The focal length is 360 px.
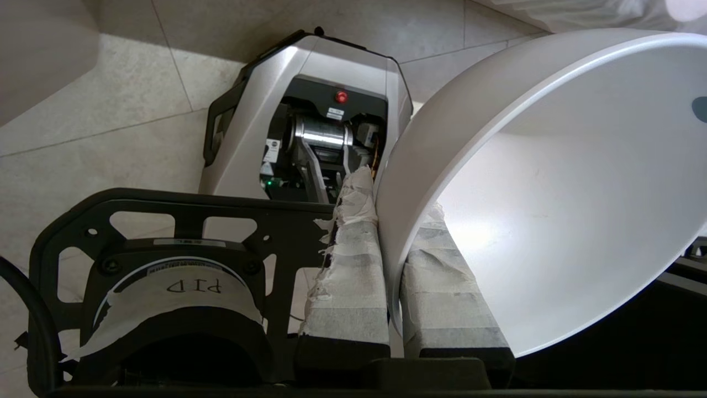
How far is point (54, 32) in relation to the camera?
0.562 meters

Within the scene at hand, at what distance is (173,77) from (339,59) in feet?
1.515

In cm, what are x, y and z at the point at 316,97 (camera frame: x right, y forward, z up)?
(-8.7, 85.7, 25.8)

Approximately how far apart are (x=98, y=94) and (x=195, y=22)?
1.016ft

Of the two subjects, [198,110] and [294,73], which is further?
[198,110]

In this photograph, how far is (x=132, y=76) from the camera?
91.6cm

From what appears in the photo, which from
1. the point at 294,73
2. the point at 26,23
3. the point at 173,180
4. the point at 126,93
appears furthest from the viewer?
the point at 173,180

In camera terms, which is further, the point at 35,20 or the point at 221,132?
the point at 221,132

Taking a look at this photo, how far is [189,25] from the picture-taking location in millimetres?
909

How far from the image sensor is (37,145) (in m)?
0.901

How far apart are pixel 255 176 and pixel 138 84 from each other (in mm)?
401

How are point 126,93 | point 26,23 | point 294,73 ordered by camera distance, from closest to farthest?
point 26,23 → point 294,73 → point 126,93

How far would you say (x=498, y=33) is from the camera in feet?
4.014

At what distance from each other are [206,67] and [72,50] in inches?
13.33

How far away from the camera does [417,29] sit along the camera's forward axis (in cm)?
111.8

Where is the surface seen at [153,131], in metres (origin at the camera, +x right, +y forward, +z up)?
(-0.551, 0.986, 0.203)

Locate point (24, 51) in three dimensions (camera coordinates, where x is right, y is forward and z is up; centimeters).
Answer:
(-44.2, 48.0, 20.7)

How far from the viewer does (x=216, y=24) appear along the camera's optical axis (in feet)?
3.047

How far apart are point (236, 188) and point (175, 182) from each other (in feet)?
1.001

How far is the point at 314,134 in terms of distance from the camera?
2.994 ft

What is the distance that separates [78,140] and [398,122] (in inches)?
33.27

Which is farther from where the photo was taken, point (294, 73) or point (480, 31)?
point (480, 31)

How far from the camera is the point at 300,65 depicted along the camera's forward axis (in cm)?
81.4
